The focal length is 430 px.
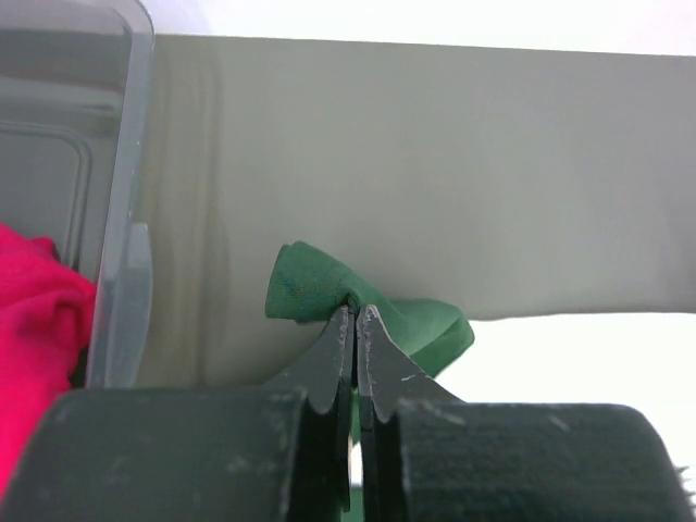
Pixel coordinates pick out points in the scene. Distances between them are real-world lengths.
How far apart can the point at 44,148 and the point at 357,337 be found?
33.0 centimetres

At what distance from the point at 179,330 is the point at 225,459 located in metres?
0.304

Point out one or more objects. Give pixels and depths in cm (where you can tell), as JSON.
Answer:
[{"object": "clear bin", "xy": [117, 272]}, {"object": "white t-shirt", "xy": [587, 359], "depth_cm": 37.3}]

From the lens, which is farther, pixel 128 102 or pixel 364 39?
pixel 364 39

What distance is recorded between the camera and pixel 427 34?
0.418 meters

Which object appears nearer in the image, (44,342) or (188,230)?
(44,342)

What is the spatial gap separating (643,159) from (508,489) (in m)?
0.534

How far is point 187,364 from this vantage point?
304mm

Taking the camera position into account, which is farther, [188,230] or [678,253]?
[678,253]

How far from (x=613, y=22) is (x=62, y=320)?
0.561 m

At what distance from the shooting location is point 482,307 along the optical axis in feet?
1.197

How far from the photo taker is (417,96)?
0.411 metres

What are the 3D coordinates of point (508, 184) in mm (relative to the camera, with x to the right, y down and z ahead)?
(148, -74, 405)

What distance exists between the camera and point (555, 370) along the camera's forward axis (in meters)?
0.363

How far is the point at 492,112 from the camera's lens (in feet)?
1.395

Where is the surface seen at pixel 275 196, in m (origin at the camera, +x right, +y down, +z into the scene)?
(-0.065, -0.054, 0.352)

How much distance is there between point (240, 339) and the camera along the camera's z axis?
1.038ft

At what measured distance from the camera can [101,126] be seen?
0.331m
